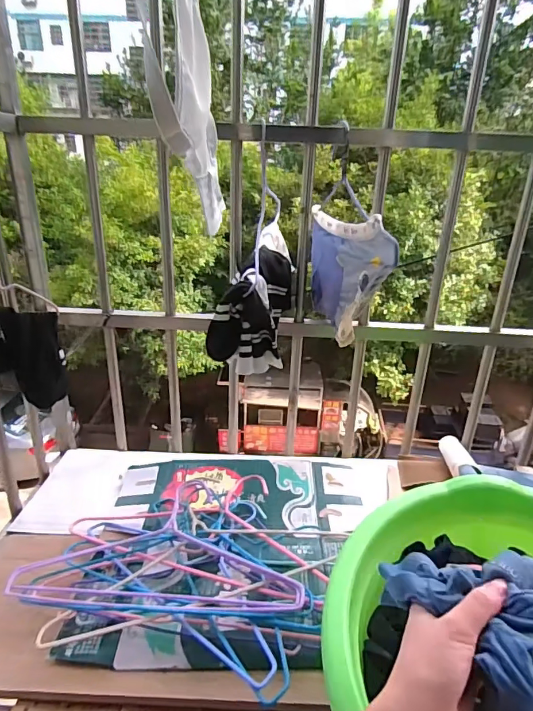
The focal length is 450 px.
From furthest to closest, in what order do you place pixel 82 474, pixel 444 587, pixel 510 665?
pixel 82 474 → pixel 444 587 → pixel 510 665

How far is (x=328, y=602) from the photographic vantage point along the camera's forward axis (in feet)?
1.470

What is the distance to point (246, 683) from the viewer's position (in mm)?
475

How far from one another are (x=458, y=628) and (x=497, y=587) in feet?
0.140

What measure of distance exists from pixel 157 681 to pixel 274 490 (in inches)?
13.07

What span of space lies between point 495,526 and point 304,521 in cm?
28.2

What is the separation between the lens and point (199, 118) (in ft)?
1.355

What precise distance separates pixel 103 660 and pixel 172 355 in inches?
18.53

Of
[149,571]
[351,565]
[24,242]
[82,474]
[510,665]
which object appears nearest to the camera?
[510,665]

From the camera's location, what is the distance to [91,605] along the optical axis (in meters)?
0.579

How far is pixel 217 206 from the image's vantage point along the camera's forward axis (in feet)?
1.680

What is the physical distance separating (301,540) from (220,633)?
19.3 cm

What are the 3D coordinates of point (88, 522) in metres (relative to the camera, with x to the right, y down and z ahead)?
(-0.286, 0.268, 0.726)

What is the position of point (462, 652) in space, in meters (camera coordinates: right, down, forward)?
(0.126, 0.191, 0.291)

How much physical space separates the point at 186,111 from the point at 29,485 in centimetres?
69.4

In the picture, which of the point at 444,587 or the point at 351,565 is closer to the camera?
the point at 444,587

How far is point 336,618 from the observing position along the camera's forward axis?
0.434m

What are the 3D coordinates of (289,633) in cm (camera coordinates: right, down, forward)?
(2.8, 33.9, 55.0)

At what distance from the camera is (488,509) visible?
1.810 feet

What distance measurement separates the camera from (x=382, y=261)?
0.569 meters

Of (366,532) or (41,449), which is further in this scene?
(41,449)

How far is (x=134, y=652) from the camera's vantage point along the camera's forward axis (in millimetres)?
546

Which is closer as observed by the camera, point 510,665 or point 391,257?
point 510,665
